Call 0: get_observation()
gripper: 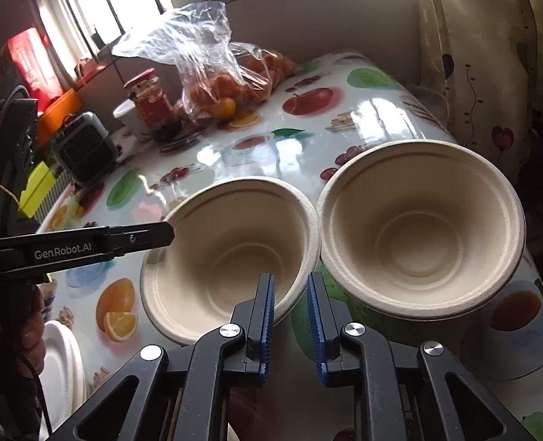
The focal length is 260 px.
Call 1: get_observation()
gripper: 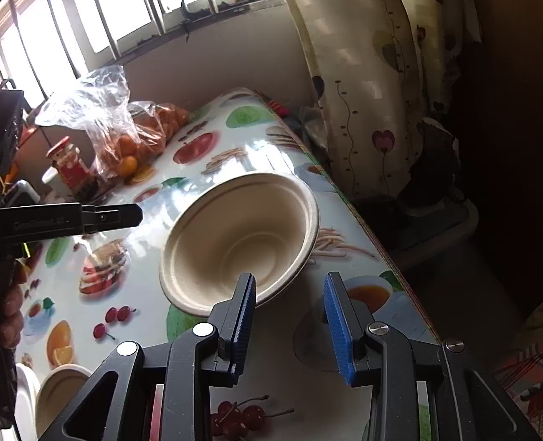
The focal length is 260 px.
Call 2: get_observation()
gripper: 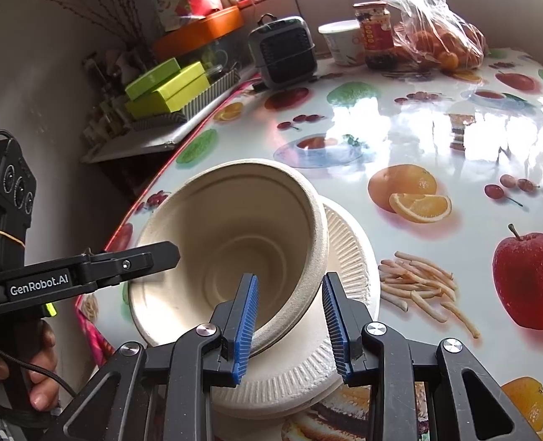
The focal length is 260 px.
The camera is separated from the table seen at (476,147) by 20 cm.
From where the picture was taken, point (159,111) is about 57 cm away.
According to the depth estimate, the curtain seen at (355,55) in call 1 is 33 cm from the camera.
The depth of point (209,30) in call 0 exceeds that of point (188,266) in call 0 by 18 cm.
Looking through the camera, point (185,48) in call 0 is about 38 cm away.
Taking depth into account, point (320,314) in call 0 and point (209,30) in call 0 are 51 cm apart.
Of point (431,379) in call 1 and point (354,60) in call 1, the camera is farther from point (354,60) in call 1.
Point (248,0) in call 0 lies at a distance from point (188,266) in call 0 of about 59 cm.
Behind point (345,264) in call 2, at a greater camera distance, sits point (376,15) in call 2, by 15 cm.
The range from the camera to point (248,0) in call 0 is 43 cm.
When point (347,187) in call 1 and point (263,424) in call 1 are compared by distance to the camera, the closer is point (263,424) in call 1.
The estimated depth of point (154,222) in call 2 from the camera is 18 cm.
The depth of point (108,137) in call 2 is 85 cm.
